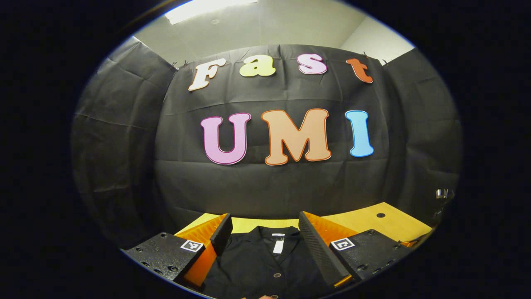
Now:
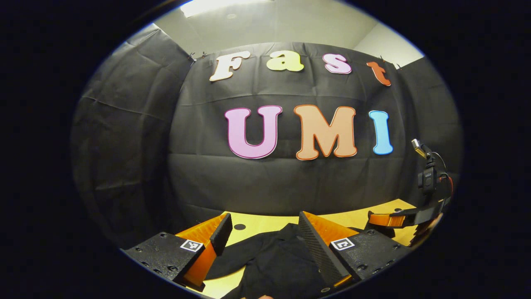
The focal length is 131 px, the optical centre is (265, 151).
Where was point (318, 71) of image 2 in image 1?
[291, 74]
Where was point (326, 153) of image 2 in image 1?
[296, 158]
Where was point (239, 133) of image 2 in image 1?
[213, 141]
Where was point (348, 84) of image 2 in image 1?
[322, 85]
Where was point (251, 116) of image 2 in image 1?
[223, 124]
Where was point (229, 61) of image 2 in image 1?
[206, 69]
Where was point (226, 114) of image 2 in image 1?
[202, 123]
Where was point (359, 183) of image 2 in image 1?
[335, 186]
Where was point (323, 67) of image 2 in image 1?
[296, 69]
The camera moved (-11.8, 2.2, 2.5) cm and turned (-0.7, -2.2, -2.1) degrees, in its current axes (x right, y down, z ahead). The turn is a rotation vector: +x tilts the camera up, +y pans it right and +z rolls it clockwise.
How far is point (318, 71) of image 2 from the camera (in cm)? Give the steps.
Same point in image 1: (291, 74)
Lens distortion: too large to triangulate
Estimated depth ≈ 58.4 cm
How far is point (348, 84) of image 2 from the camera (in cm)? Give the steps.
Same point in image 1: (322, 85)
Lens distortion: too large to triangulate
Estimated depth ≈ 54.3 cm
